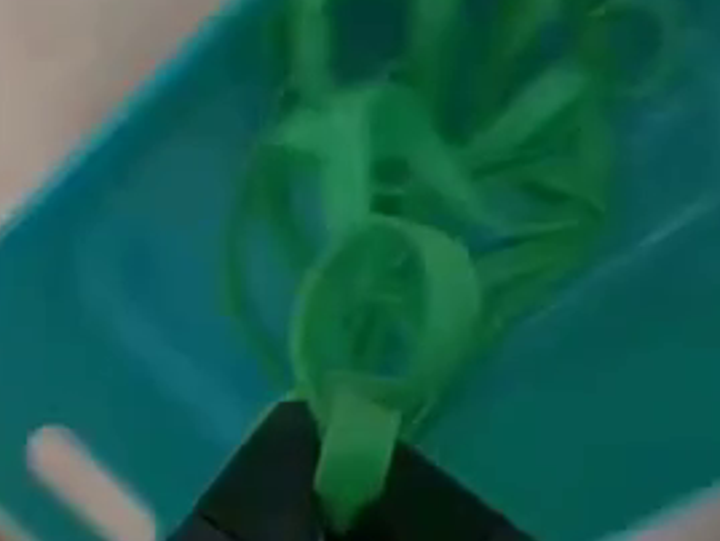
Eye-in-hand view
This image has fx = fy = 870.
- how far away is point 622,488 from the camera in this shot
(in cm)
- 14.9 centimetres
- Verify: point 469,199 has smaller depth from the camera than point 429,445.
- yes
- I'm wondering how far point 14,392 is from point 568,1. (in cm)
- 12.4 centimetres
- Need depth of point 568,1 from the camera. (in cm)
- 15.6 centimetres
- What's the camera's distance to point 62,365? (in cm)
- 17.7 centimetres
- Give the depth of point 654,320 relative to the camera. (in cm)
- 16.9 centimetres
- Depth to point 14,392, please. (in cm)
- 16.1 centimetres
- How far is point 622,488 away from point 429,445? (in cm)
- 4.9 centimetres
